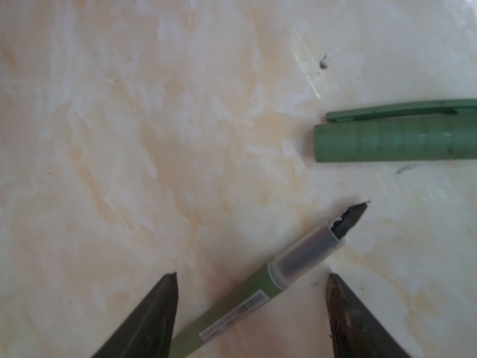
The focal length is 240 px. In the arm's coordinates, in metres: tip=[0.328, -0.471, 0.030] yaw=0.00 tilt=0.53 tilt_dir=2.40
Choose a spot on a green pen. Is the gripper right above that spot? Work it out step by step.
Green pen: pixel (281, 271)
Where the gripper would land: (258, 272)
Offset right in the image ≈ 0.011 m
Offset up in the image ≈ 0.003 m
Image right, in the arm's axes = (cos(yaw), sin(yaw)) = (cos(0.00), sin(0.00)) = (1.000, 0.000)
Image up, in the arm's axes = (-sin(yaw), cos(yaw)) = (0.000, 1.000)
Move = offset right * image right + offset up * image up = 0.011 * (1.000, 0.000) + 0.003 * (0.000, 1.000) = (0.011, 0.003) m
Goal = tip + move = (0.328, -0.471) + (0.011, 0.003) = (0.339, -0.468) m
Distance to move = sqrt(0.011^2 + 0.003^2) = 0.011 m
Lined up (within 0.02 m)? 0.011 < 0.02, so yes
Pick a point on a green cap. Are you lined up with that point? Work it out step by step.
Green cap: pixel (454, 128)
Where the gripper would land: (258, 272)
Offset right in the image ≈ 0.062 m
Offset up in the image ≈ 0.058 m
Image right, in the arm's axes = (cos(yaw), sin(yaw)) = (cos(0.00), sin(0.00)) = (1.000, 0.000)
Image up, in the arm's axes = (-sin(yaw), cos(yaw)) = (0.000, 1.000)
Move = offset right * image right + offset up * image up = 0.062 * (1.000, 0.000) + 0.058 * (0.000, 1.000) = (0.062, 0.058) m
Goal = tip + move = (0.328, -0.471) + (0.062, 0.058) = (0.390, -0.413) m
Distance to move = sqrt(0.062^2 + 0.058^2) = 0.085 m
Lined up (within 0.02 m)? 0.085 >= 0.02, so no
